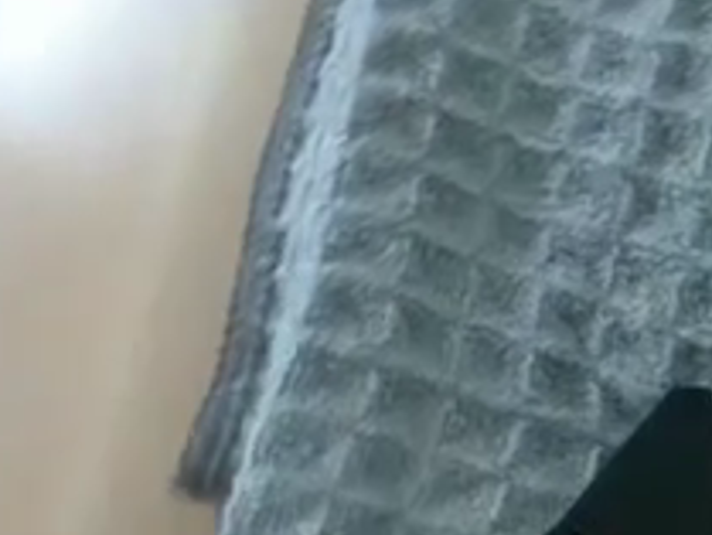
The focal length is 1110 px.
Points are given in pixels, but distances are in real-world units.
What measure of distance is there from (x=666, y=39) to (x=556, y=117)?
0.014m

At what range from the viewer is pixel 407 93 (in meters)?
0.115

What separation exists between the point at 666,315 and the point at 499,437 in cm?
2.0

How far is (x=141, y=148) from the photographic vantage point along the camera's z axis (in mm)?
146

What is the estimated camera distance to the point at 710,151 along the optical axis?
105 mm

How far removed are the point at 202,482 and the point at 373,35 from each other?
0.176 feet

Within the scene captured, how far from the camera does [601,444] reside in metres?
0.104

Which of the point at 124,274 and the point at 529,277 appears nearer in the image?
the point at 529,277

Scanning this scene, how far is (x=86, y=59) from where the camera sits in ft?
0.503

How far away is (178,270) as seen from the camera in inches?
5.48

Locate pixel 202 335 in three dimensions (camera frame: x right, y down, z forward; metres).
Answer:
(-0.017, 0.008, 0.136)

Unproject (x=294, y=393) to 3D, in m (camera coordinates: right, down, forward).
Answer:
(-0.005, 0.012, 0.113)

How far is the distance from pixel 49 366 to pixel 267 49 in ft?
0.154

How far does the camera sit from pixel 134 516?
5.38 inches

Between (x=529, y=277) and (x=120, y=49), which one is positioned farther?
(x=120, y=49)

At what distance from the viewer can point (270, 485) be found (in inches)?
4.39

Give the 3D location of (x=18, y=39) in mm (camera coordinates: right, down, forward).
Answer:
(-43, -30, 160)

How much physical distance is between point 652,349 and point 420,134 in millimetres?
32

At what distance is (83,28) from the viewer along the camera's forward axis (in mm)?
155

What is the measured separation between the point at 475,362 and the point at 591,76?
3.2 centimetres
